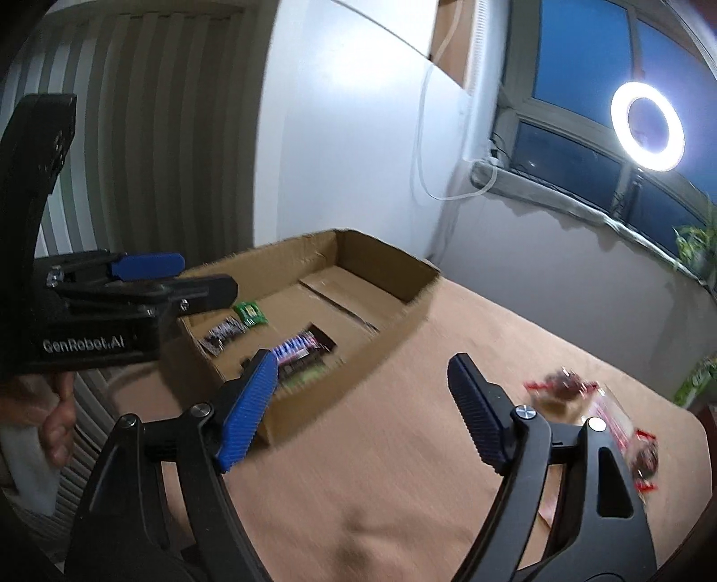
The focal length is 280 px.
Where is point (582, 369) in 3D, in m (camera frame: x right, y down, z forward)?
(0.309, 0.120, 0.276)

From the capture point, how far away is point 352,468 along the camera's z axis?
0.163 m

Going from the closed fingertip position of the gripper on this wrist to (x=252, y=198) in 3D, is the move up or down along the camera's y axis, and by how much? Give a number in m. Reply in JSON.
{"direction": "up", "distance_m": 0.125}

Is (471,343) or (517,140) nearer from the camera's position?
(471,343)

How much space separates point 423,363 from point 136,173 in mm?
405

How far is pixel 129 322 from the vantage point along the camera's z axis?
0.225 feet

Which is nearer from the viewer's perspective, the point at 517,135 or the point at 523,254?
the point at 523,254

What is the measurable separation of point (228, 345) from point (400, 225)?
0.457m

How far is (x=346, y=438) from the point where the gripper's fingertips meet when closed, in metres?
0.099

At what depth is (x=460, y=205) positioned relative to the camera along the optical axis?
2.483ft

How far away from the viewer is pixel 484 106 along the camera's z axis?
0.701 m

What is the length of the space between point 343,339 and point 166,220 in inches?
11.27

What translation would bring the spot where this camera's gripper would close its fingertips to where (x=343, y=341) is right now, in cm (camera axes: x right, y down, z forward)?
(-1.8, 2.2, 14.6)

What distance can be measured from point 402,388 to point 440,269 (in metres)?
0.690

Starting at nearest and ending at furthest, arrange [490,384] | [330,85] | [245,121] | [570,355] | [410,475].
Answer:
[490,384] → [410,475] → [245,121] → [330,85] → [570,355]

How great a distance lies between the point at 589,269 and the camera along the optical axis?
568 mm

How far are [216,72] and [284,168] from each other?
0.176m

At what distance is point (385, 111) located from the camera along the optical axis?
0.378m

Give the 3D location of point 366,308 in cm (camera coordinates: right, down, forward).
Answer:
(0.8, 3.0, 32.7)

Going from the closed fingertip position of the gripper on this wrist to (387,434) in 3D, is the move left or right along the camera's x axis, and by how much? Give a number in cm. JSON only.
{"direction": "right", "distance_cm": 2.0}

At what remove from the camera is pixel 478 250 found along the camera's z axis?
0.771 meters

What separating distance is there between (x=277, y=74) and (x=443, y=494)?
1.275ft

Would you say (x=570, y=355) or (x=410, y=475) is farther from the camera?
(x=570, y=355)

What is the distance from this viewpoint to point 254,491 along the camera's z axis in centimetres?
13.4

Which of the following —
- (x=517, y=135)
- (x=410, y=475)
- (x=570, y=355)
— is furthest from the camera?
(x=517, y=135)

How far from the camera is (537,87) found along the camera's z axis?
933 mm

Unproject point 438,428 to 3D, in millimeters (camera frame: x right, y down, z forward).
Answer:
(66, 121, 201)
